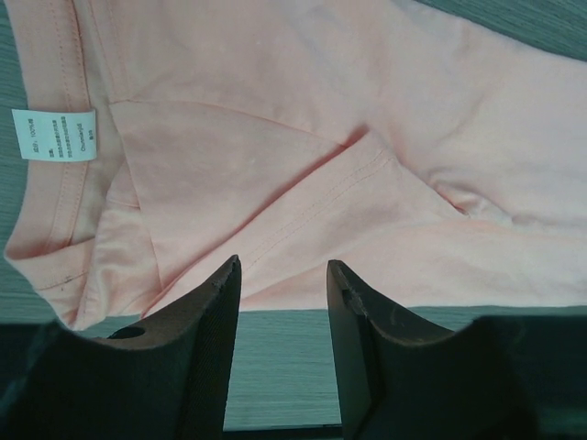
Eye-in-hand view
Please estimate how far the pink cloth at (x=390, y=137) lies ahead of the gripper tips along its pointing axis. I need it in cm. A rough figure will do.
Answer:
~11 centimetres
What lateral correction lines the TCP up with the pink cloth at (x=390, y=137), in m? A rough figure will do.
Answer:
Right 0.07 metres
